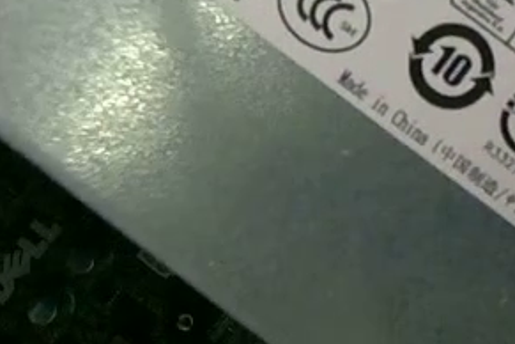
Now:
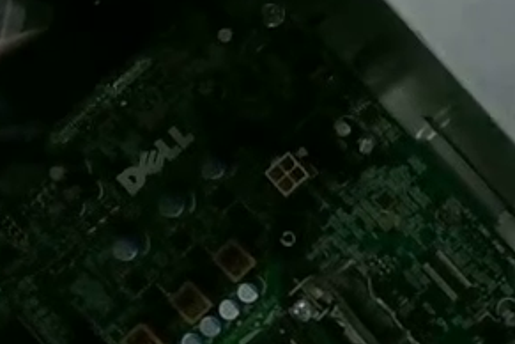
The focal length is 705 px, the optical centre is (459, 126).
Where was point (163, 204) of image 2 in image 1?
[34, 311]
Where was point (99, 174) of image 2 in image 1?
out of view
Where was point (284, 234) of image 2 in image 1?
[180, 318]
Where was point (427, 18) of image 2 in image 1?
[32, 129]
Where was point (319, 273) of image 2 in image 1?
out of view
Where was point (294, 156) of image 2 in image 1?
hidden
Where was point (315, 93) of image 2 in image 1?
hidden
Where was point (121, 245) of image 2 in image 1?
out of view
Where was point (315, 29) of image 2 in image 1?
hidden
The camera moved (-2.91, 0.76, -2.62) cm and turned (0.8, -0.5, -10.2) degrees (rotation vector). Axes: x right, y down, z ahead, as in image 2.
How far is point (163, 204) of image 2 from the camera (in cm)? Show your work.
In image 1: (34, 311)
Lens distortion: too large to triangulate
Estimated depth ≈ 21.4 cm
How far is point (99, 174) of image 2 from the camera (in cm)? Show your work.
In image 1: out of view, so can't triangulate
Estimated depth ≈ 21.7 cm
